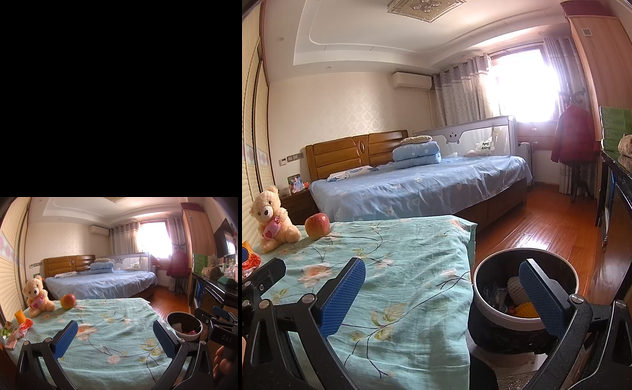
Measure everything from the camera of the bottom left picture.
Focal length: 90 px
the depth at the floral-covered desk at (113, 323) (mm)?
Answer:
343 mm
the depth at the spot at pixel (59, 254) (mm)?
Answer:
2123 mm
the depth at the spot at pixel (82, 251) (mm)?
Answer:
2659 mm
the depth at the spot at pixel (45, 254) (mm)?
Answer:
1802 mm
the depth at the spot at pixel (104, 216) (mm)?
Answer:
2282 mm
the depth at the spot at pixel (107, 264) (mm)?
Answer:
1925 mm
